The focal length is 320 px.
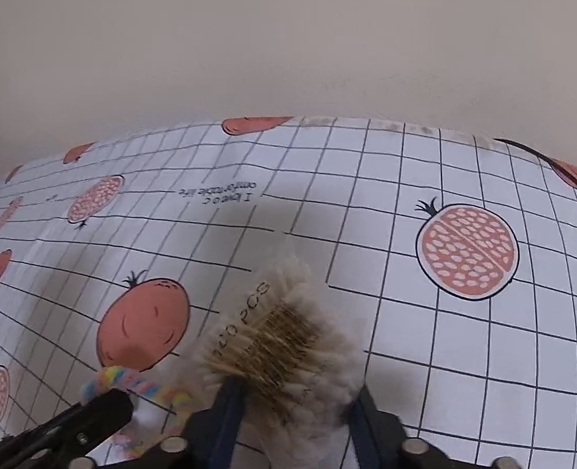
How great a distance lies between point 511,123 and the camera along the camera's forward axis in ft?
0.764

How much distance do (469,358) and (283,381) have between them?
8.8 centimetres

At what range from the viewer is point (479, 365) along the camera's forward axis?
11.7cm

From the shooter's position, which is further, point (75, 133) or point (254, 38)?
point (75, 133)

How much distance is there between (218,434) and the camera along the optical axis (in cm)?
7.4

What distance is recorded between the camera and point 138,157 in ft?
0.992

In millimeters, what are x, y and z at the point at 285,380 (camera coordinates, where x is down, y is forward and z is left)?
(49, 100, 1)

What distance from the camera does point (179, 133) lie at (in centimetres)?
30.4

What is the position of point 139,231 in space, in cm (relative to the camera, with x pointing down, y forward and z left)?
(-0.6, 22.2, 11.1)

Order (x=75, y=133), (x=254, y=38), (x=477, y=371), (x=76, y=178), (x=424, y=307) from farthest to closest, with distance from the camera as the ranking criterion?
(x=75, y=133), (x=76, y=178), (x=254, y=38), (x=424, y=307), (x=477, y=371)

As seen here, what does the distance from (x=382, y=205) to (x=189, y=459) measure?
0.168 m

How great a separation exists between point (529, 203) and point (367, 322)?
0.476ft

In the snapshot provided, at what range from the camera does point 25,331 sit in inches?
7.45

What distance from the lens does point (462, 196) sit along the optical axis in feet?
0.603

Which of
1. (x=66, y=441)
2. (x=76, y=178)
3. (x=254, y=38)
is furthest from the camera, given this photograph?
(x=76, y=178)

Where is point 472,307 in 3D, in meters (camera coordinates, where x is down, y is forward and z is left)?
(0.032, 0.136, -0.091)

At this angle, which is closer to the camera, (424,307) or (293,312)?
(293,312)

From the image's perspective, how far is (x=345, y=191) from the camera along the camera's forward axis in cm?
20.3

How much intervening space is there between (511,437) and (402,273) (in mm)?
98

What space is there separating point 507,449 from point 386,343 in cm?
7.7

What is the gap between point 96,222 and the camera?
9.81 inches

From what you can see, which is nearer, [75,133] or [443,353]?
[443,353]

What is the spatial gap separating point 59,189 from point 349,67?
351mm
